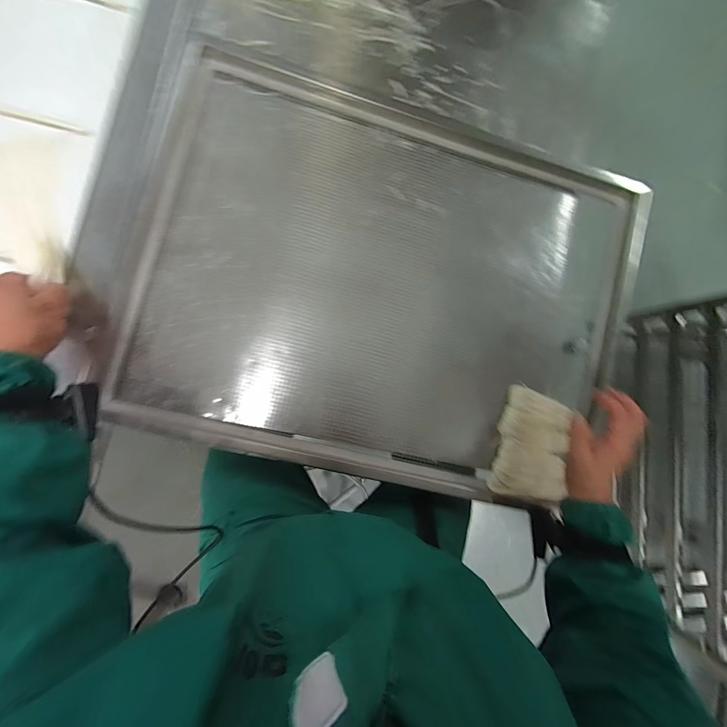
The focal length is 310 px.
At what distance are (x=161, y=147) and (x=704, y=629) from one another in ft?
5.051

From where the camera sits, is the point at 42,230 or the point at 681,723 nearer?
the point at 681,723

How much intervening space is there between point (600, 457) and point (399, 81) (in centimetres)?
66.7

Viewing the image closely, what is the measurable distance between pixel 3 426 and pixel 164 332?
0.221m

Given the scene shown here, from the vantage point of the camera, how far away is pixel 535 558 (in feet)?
1.469

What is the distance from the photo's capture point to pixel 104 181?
450mm

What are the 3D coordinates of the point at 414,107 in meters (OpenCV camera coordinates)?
(0.088, -0.439, 0.529)

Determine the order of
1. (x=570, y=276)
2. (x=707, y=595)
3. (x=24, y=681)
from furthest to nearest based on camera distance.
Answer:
(x=707, y=595), (x=570, y=276), (x=24, y=681)

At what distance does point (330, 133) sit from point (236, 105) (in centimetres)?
14.8

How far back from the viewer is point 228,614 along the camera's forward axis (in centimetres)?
19.3

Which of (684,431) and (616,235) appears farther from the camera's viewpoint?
(684,431)

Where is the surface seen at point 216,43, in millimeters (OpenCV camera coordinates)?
(-221, -482, 465)

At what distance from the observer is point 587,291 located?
0.581 meters

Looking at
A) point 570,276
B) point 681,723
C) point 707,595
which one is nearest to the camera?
point 681,723

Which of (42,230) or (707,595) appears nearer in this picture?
(42,230)

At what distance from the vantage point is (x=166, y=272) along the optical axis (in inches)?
18.53

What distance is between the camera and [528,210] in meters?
0.526

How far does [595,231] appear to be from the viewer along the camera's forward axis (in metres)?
0.591

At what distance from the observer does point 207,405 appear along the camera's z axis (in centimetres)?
47.3

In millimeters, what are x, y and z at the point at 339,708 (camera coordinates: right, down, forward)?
(-12, 176, 157)

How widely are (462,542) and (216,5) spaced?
0.959m

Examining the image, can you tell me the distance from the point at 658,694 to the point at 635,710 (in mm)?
55

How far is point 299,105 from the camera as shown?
19.93 inches
